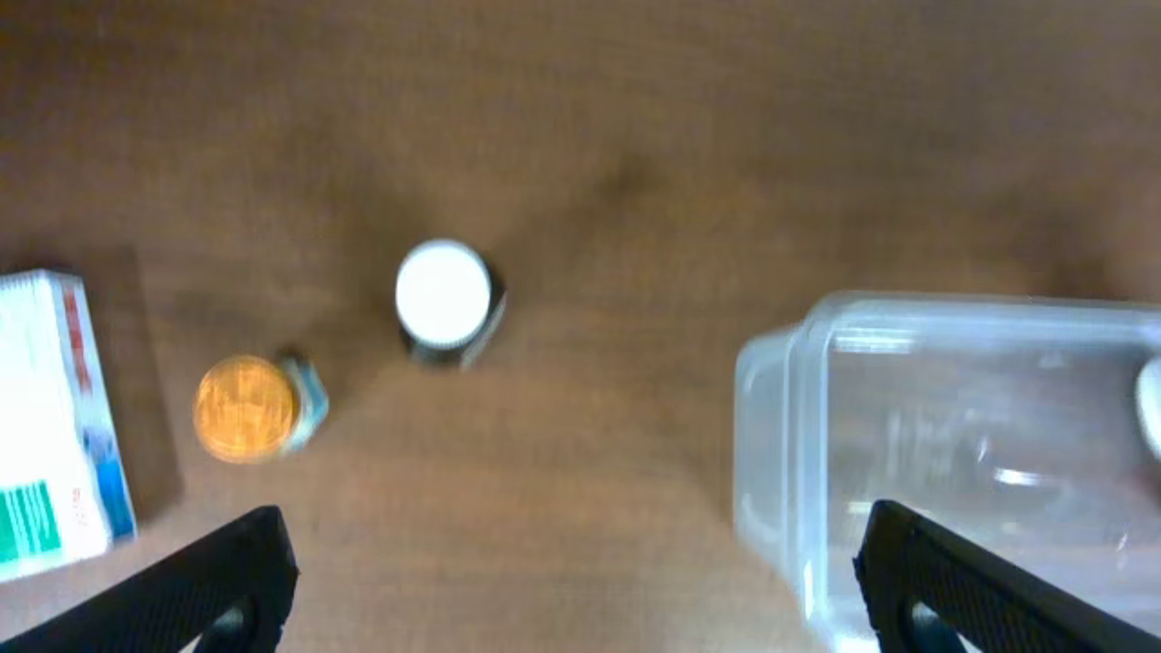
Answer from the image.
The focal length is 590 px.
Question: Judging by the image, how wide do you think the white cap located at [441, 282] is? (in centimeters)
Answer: 3.0cm

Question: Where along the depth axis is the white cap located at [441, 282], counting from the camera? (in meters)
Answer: 0.192m

